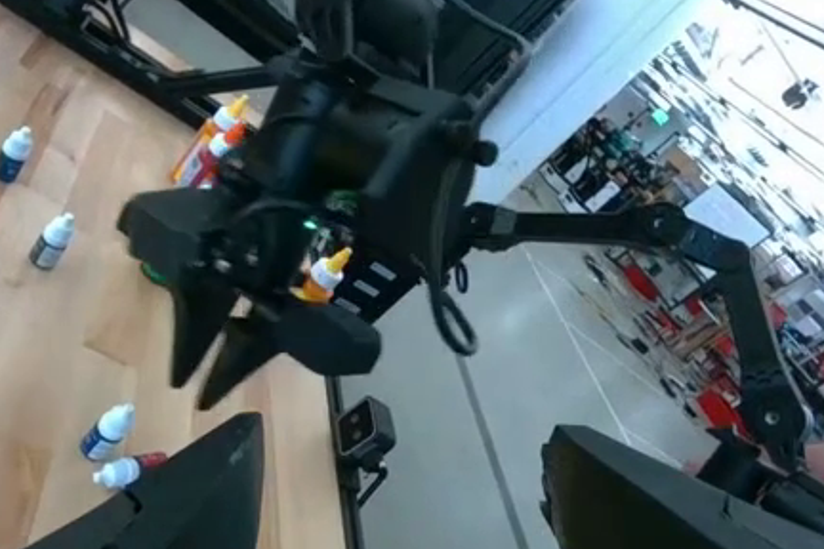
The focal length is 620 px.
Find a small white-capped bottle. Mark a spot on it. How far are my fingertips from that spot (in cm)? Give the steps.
Where the fingertips would meet: pixel (411, 444), depth ≈ 11.0 cm
Small white-capped bottle: pixel (50, 246), depth ≈ 43.4 cm
Ahead = object depth - fingertip depth = 43.4 - 11.0 = 32.4 cm
Right of the fingertips ≈ -22.4 cm
Down from the fingertips ≈ -8.2 cm
Distance = √(ahead² + right² + down²) = √(32.4² + (-22.4)² + (-8.2)²) = 40.2 cm
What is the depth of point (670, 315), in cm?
443.9
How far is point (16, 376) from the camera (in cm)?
37.2
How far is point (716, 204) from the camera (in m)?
4.381
